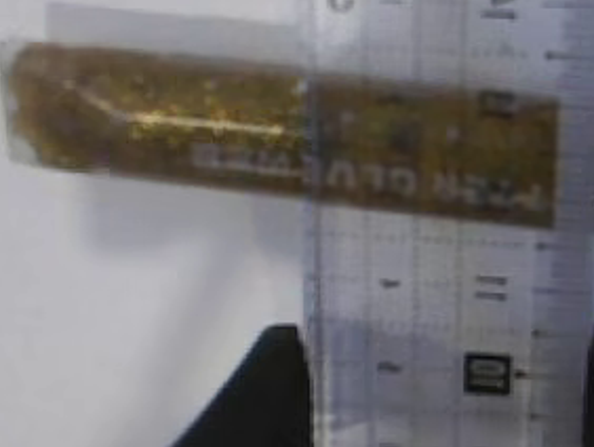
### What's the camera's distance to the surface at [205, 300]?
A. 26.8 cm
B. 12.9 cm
B

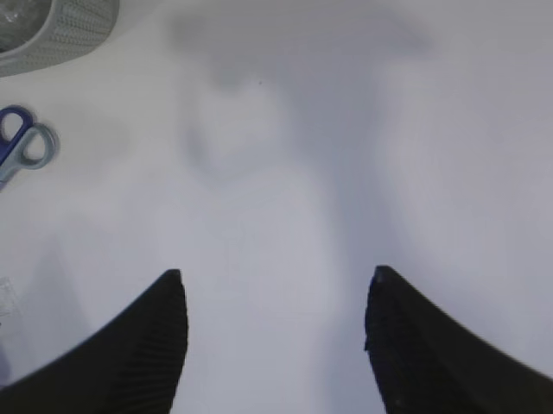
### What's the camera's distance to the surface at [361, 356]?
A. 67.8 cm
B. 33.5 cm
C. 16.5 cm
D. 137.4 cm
B

